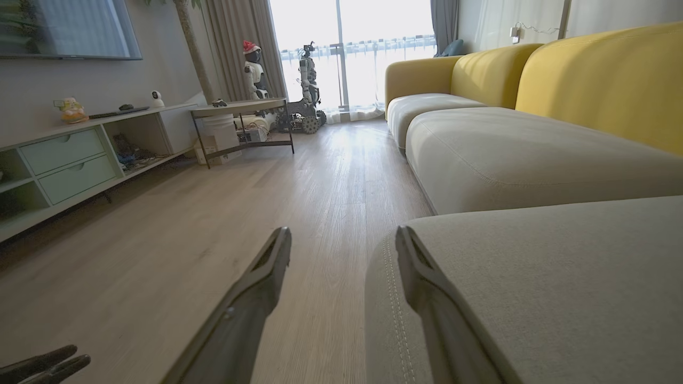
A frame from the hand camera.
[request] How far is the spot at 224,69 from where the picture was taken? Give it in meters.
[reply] 3.37
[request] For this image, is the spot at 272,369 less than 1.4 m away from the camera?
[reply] Yes
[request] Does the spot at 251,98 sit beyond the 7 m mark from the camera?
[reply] No
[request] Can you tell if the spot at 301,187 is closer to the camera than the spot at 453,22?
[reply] Yes
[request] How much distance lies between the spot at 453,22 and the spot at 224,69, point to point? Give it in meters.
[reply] 2.96
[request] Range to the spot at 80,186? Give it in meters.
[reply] 1.39
